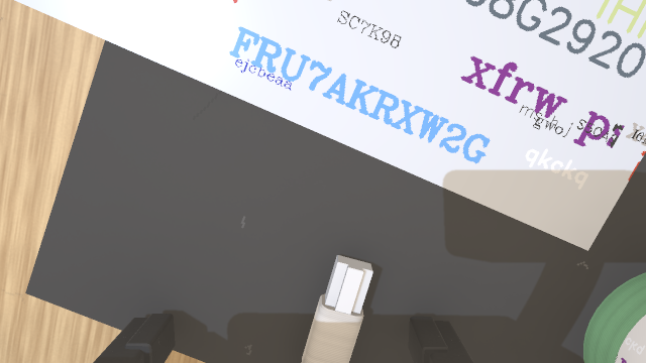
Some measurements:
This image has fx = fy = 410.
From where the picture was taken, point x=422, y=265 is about 0.137m away.
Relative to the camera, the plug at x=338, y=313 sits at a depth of 0.128m.
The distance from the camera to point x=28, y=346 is 0.144m.
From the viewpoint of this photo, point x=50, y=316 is 0.141m away.
